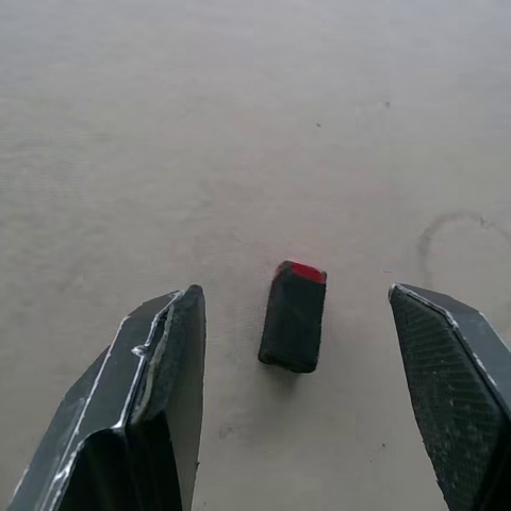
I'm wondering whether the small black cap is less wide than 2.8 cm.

Yes.

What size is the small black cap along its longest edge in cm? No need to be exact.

About 3 cm.

